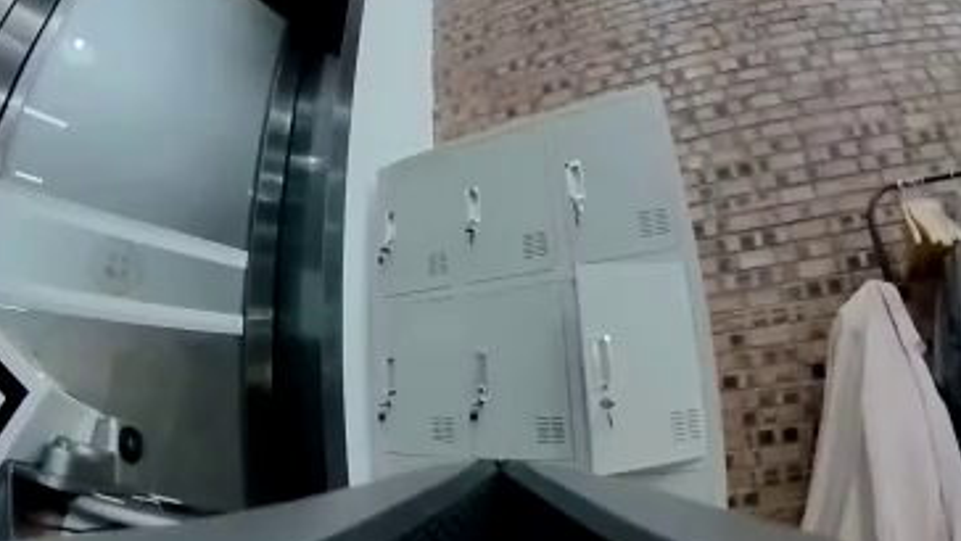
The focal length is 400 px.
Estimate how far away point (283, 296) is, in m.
1.082
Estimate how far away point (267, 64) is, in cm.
120.3
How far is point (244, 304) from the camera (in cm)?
100.3
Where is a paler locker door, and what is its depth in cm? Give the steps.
Location: (640, 365)
Edges: (629, 262), (652, 464)
Size in pixels = √((652 − 629)² + (464 − 262)²) = 203 px
True size ≈ 41.7 cm
Distance = focal length × true size ÷ size in pixels = 400 × 41.7 ÷ 203 = 82.2 cm
